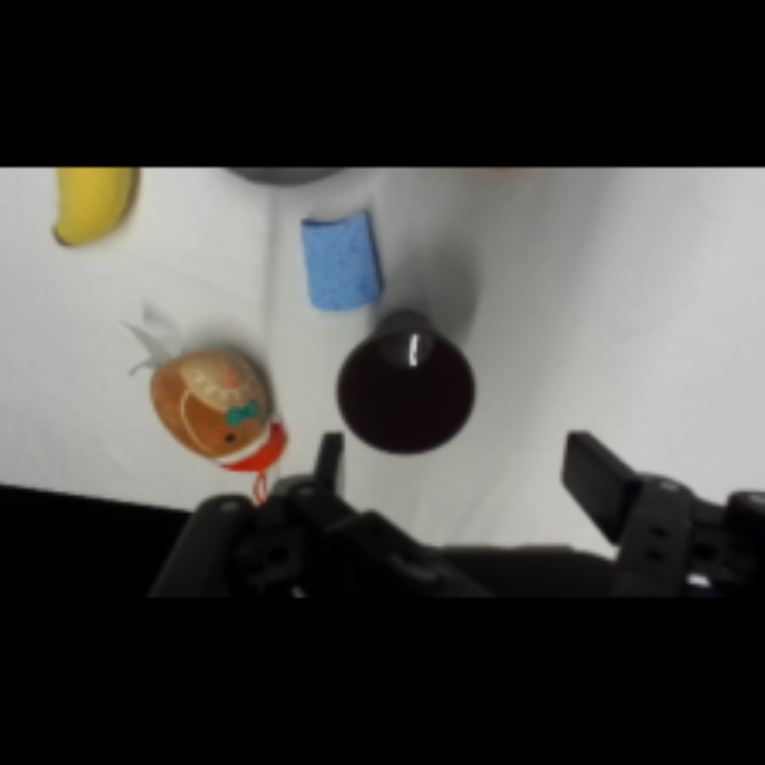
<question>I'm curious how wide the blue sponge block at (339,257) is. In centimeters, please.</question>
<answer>5.4 cm.</answer>
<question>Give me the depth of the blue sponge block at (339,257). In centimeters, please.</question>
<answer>33.7 cm.</answer>
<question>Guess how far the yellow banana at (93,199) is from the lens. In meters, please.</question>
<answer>0.333 m.</answer>
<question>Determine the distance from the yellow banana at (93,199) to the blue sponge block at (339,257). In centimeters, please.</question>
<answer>20.3 cm.</answer>
